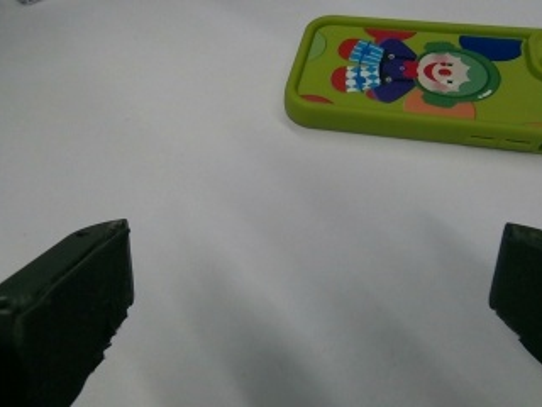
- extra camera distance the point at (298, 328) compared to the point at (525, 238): 5.3 cm
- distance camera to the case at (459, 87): 16.7 cm
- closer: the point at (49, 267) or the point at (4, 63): the point at (49, 267)
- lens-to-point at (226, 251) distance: 14.6 cm
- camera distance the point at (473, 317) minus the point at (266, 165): -4.5 cm
